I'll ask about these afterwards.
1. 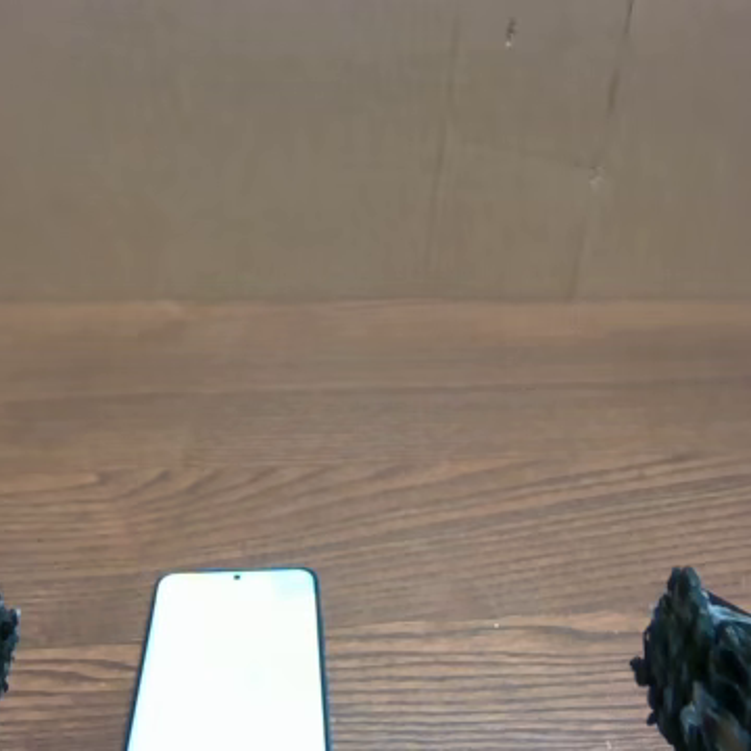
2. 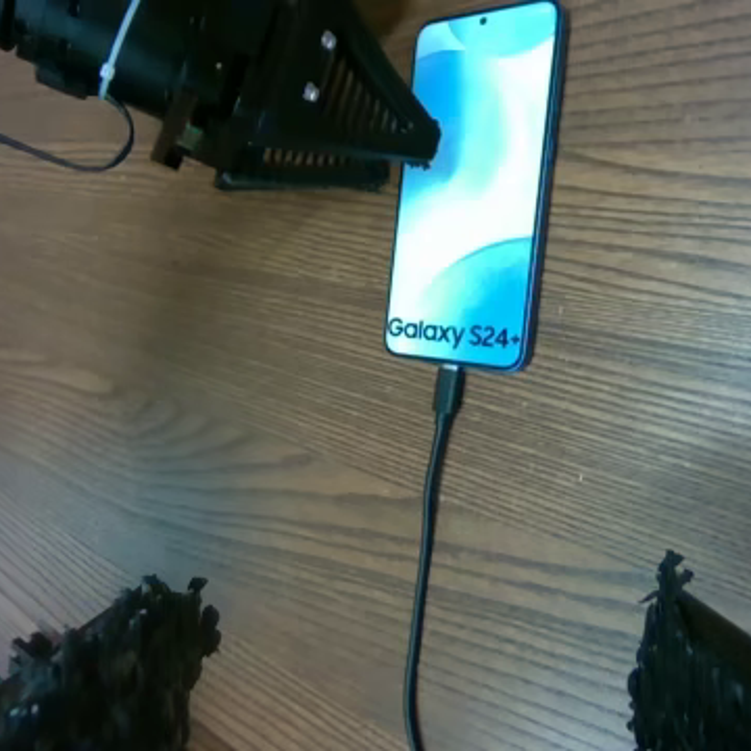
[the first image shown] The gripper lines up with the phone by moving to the left.
